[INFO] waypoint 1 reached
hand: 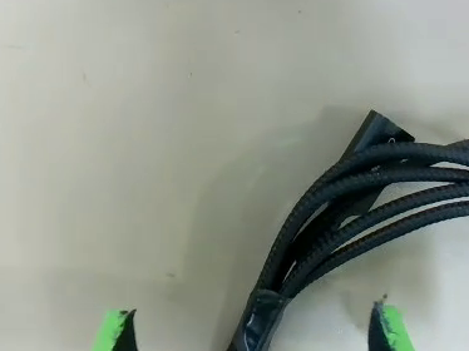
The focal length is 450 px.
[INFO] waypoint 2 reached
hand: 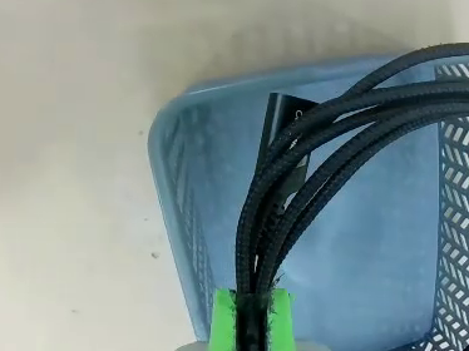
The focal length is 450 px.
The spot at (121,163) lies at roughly 0.322 metres from the camera.
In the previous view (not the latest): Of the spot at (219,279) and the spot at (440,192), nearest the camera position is the spot at (440,192).
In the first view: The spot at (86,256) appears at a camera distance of 0.164 metres.
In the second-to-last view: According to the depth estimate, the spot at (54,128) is 0.156 metres from the camera.
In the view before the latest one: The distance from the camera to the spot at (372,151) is 0.130 metres.
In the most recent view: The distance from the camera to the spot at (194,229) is 0.276 metres.
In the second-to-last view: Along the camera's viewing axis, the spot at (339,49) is 0.142 metres out.
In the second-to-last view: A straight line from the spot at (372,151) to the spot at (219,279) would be 0.071 metres long.
